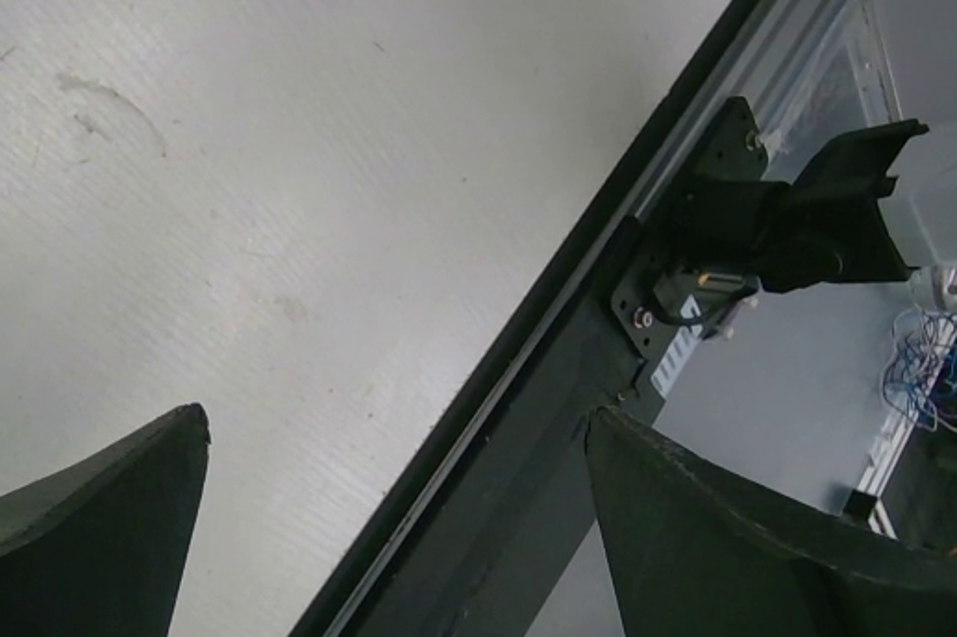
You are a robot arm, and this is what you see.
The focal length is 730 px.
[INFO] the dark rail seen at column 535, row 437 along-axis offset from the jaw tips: 15.9 centimetres
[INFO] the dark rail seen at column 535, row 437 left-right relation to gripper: right
